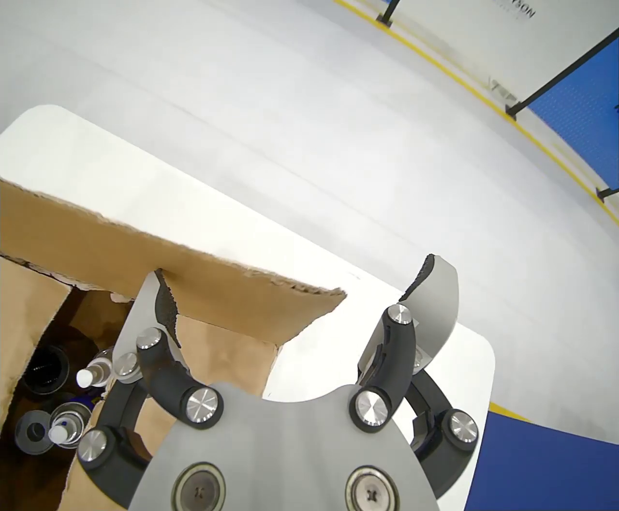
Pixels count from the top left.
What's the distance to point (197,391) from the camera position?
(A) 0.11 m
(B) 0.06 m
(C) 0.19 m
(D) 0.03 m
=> B
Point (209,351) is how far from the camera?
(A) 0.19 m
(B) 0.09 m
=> A
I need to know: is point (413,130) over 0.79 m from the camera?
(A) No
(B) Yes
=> B
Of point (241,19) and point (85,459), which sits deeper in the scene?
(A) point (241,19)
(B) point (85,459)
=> A
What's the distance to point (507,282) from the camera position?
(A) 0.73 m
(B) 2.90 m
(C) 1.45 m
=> C
